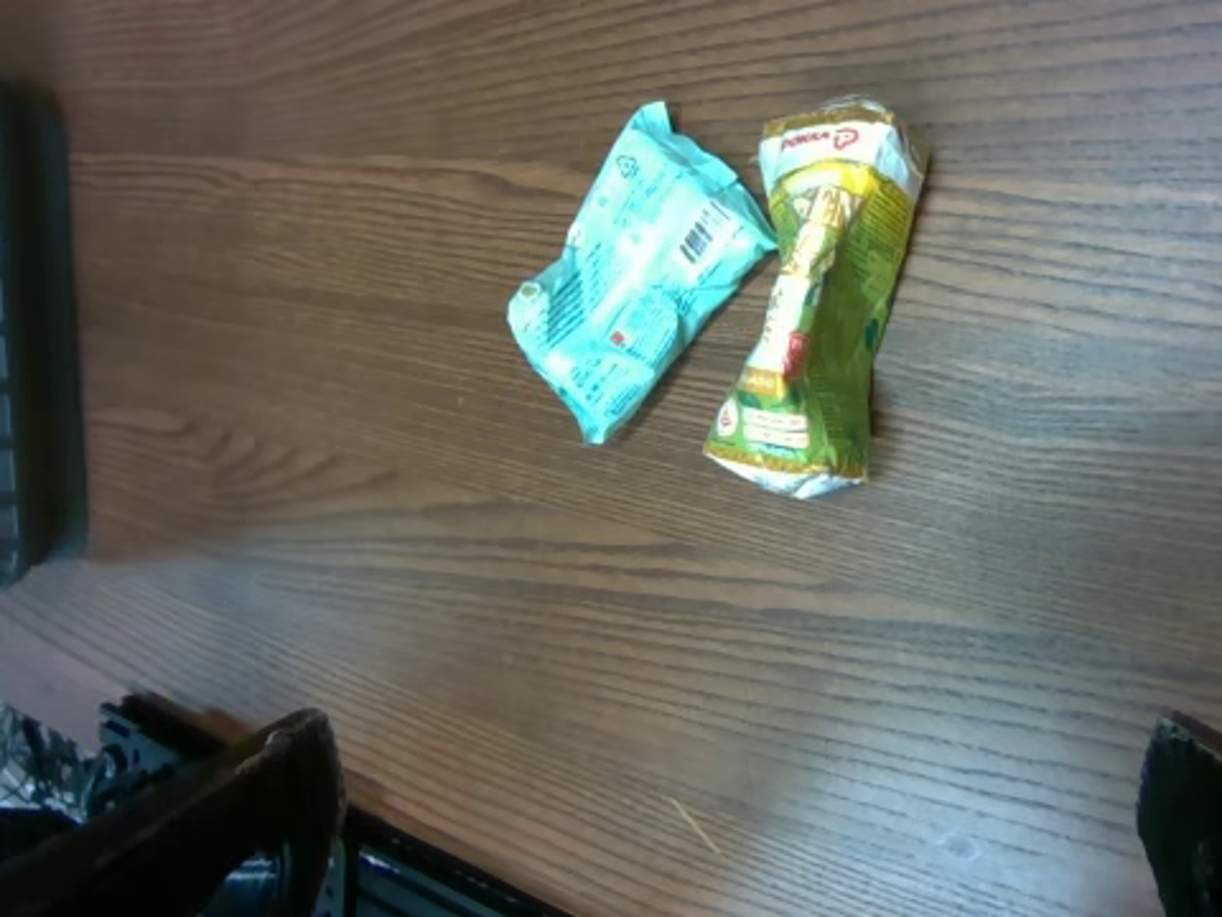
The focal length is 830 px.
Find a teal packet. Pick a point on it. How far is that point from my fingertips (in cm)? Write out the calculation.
Where the fingertips would meet: pixel (733, 757), depth ≈ 9.5 cm
Teal packet: pixel (668, 243), depth ≈ 33.4 cm
Ahead = object depth - fingertip depth = 33.4 - 9.5 = 23.9 cm
Right of the fingertips ≈ -2.7 cm
Down from the fingertips ≈ -12.0 cm
Straight-line distance = √(ahead² + right² + down²) = √(23.9² + (-2.7)² + (-12.0)²) = 26.9 cm
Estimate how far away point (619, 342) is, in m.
0.345
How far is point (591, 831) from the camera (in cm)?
40.8
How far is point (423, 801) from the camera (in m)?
0.458
